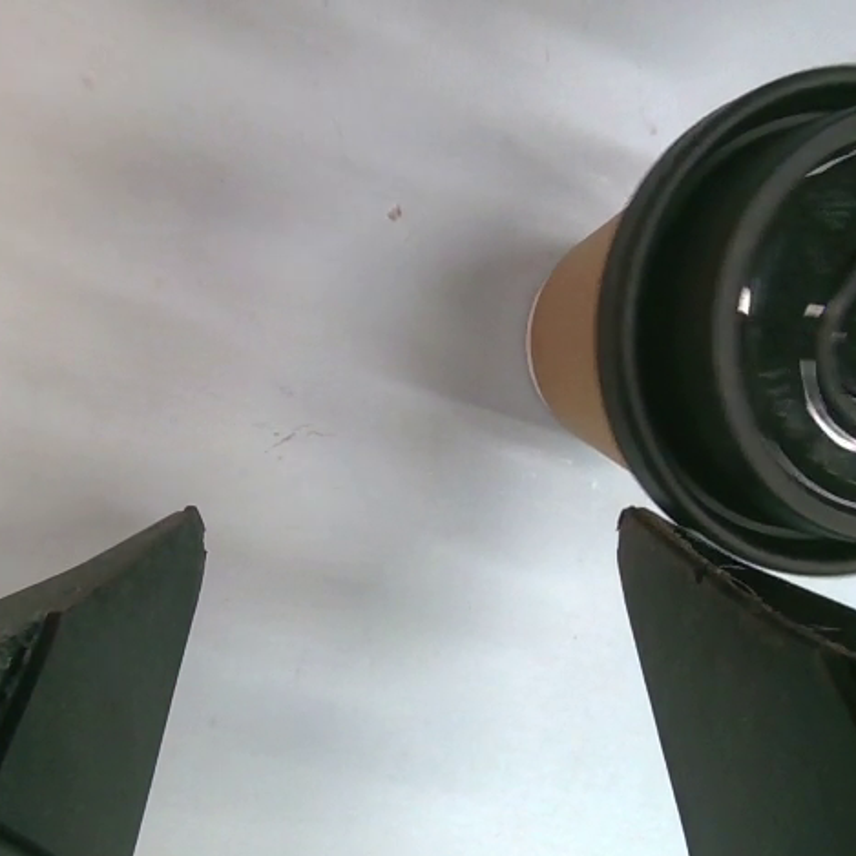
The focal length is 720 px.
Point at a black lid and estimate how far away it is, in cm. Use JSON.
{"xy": [798, 327], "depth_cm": 11.4}
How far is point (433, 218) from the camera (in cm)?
20.2
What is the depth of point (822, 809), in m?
0.075
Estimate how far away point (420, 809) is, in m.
0.226
